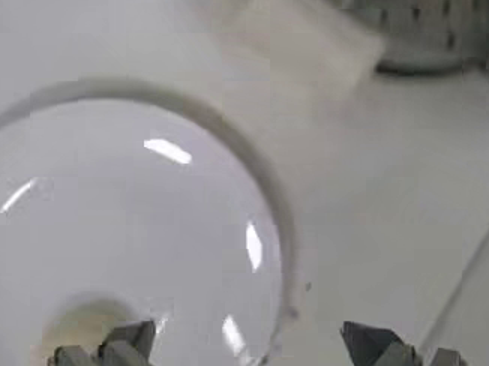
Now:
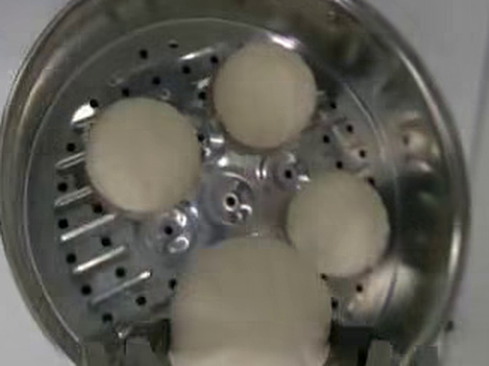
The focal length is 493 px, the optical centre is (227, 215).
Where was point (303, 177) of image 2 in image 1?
out of view
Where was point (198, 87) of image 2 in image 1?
out of view
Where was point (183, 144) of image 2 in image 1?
out of view
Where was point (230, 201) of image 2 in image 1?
out of view
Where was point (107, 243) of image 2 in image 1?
out of view
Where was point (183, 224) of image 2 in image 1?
out of view
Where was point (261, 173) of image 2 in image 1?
out of view
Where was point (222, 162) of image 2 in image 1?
out of view
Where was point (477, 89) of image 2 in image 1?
out of view
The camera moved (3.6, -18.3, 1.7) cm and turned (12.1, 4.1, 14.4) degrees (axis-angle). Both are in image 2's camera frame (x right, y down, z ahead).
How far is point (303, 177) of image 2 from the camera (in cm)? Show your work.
Match in image 1: out of view, so can't triangulate
Depth ≈ 37.0 cm
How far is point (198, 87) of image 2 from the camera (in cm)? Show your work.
Match in image 1: out of view, so can't triangulate
Depth ≈ 36.5 cm
